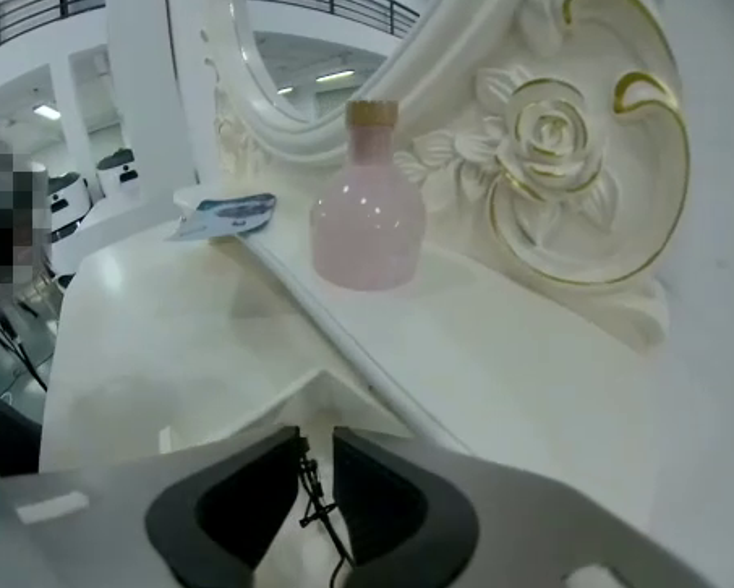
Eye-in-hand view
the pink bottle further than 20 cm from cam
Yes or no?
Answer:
No
